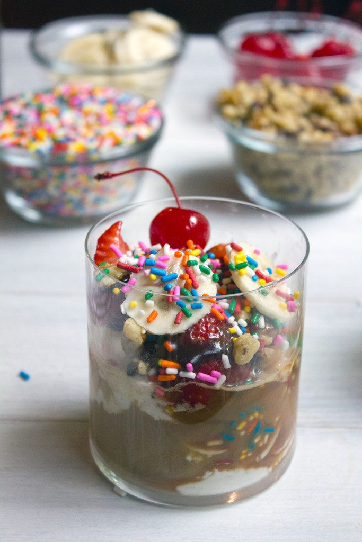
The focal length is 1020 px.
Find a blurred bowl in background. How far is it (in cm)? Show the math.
Location: (111, 52)
Edges: (29, 46), (179, 55)
Apparent size = √((179 - 29)² + (55 - 46)²) = 150 px
Real size ≈ 9.9 cm
Distance = focal length × real size / apparent size = 1020 × 9.9 / 150 = 67.3 cm
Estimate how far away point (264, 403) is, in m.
0.349
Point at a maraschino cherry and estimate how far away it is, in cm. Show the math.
Location: (172, 218)
Edges: (105, 172), (204, 245)
Apparent size = √((204 - 105)² + (245 - 172)²) = 123 px
Real size ≈ 4.7 cm
Distance = focal length × real size / apparent size = 1020 × 4.7 / 123 = 39.0 cm
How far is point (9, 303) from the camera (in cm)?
47.8
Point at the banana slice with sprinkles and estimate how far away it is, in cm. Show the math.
Location: (171, 289)
Edges: (129, 316), (209, 269)
Apparent size = √((209 - 129)² + (316 - 269)²) = 93 px
Real size ≈ 3.1 cm
Distance = focal length × real size / apparent size = 1020 × 3.1 / 93 = 34.0 cm
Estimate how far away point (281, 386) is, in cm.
35.4
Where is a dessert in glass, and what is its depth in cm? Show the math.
Location: (194, 347)
Edges: (188, 504), (200, 198)
Apparent size = √((200 - 188)² + (504 - 198)²) = 306 px
Real size ≈ 10.5 cm
Distance = focal length × real size / apparent size = 1020 × 10.5 / 306 = 35.0 cm
